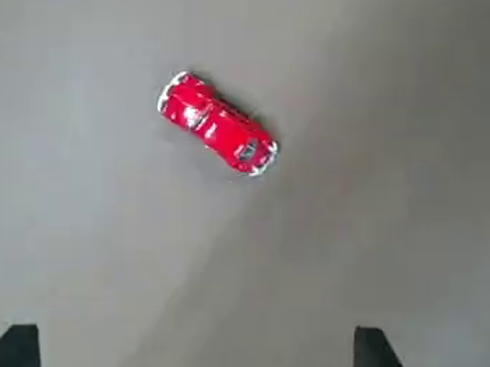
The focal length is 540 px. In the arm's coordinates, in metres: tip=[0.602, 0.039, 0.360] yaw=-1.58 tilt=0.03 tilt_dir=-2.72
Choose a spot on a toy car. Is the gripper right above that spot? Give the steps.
Toy car: pixel (219, 123)
Spot straight below the gripper: (221, 160)
Error right in the picture ≈ 0.000 m
Error up in the picture ≈ 0.034 m
Picture right, in the arm's axes = (cos(yaw), sin(yaw)) = (cos(-1.58), sin(-1.58)) = (-0.009, -1.000)
Picture up, in the arm's axes = (-sin(yaw), cos(yaw)) = (1.000, -0.009)
Move = error right × picture right + error up × picture up = 0.000 × (-0.009, -1.000) + 0.034 × (1.000, -0.009) = (0.034, 0.000) m
Target = tip + move = (0.602, 0.039) + (0.034, 0.000) = (0.636, 0.039) m
Length of the move = √(0.034² + 0.000²) = 0.034 m
Lined up (within 0.02 m)? 0.034 ≥ 0.02, so no
